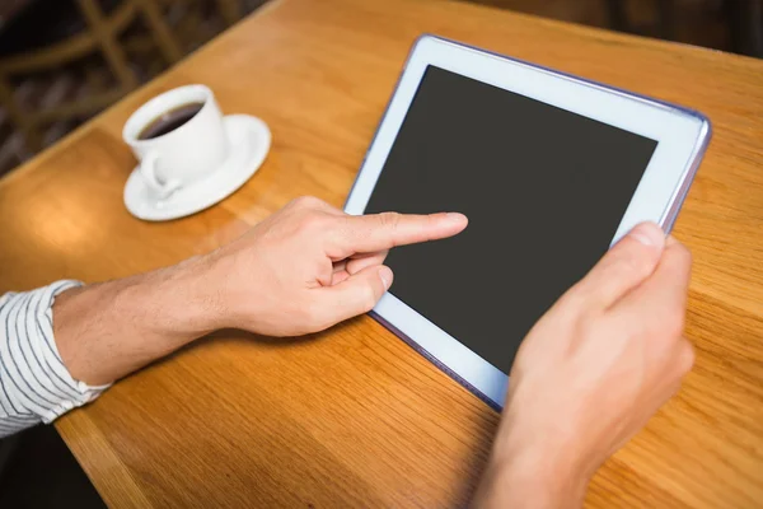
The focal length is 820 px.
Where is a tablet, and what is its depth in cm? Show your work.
Location: (513, 196)
Edge pixels: (385, 323), (614, 89)
Apparent span = √((614 - 385)² + (323 - 89)²) = 327 px
Real span ≈ 22.4 cm
Distance = focal length · real span / apparent span = 820 · 22.4 / 327 = 56.2 cm
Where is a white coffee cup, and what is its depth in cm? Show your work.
Location: (178, 143)
Edge pixels: (149, 188), (209, 88)
Apparent span = √((209 - 149)² + (188 - 88)²) = 117 px
Real span ≈ 10.8 cm
Distance = focal length · real span / apparent span = 820 · 10.8 / 117 = 75.7 cm
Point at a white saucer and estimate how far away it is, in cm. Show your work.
Location: (211, 185)
Edge pixels: (136, 216), (270, 135)
Apparent span = √((270 - 136)² + (216 - 135)²) = 157 px
Real span ≈ 14.9 cm
Distance = focal length · real span / apparent span = 820 · 14.9 / 157 = 77.8 cm
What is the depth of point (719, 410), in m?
0.512
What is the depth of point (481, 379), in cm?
54.8
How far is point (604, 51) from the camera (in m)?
0.740
